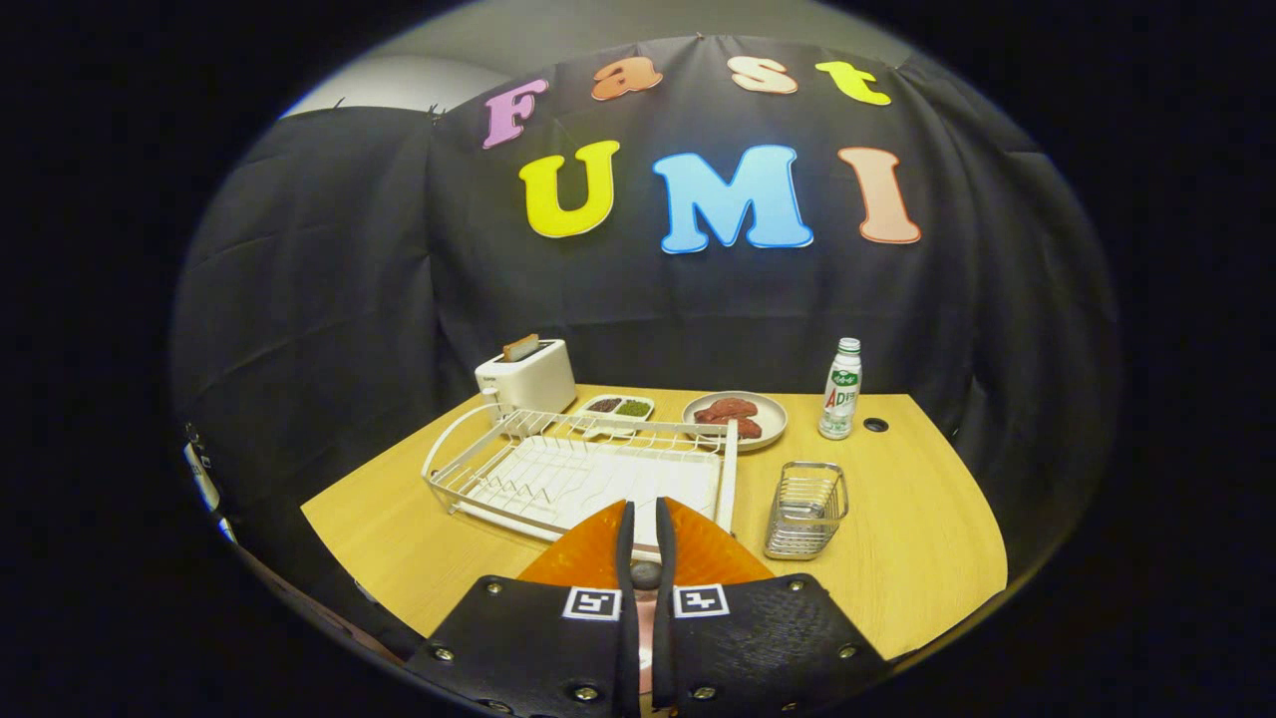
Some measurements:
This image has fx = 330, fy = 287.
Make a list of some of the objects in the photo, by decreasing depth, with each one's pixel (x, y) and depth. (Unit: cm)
yellow letter: [545, 214], 72.8 cm
white toaster: [543, 380], 63.1 cm
red meat piece: [729, 407], 62.9 cm
white bowl: [771, 417], 59.1 cm
blue letter: [762, 179], 55.6 cm
orange letter: [886, 220], 49.8 cm
white dish rack: [540, 475], 47.1 cm
white bottle: [844, 379], 45.4 cm
metal wire basket: [810, 501], 33.0 cm

